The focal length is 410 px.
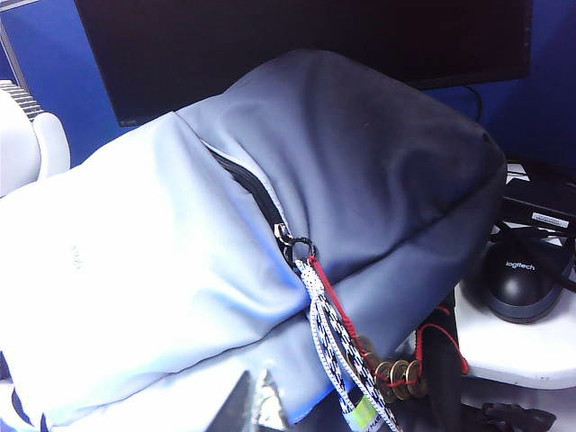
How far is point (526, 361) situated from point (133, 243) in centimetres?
30.1

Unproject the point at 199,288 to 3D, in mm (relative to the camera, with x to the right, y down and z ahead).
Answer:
(-68, 53, 295)

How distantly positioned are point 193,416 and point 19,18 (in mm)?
1105

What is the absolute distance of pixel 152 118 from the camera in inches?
27.20

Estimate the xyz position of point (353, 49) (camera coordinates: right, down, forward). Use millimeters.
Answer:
(78, -216, 535)

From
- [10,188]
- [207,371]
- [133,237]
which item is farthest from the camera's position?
[10,188]

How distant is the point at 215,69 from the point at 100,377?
468 mm

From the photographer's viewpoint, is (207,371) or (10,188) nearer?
(207,371)

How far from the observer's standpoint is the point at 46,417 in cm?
27.4

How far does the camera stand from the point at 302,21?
1.770 ft

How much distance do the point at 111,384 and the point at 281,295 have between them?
0.415ft

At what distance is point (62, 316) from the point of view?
30.5 centimetres

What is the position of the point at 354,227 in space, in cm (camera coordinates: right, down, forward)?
(4.5, 0.9, 30.2)

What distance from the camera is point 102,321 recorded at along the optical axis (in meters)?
0.29

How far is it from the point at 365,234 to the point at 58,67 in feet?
3.28

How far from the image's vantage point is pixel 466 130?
312 millimetres

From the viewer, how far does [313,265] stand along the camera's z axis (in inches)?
11.16

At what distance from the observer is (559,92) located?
0.61 m

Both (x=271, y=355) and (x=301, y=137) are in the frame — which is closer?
(x=271, y=355)

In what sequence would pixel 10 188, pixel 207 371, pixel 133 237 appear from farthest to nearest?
pixel 10 188 → pixel 133 237 → pixel 207 371

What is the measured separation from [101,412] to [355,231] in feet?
0.70

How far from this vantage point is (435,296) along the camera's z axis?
29.4 cm
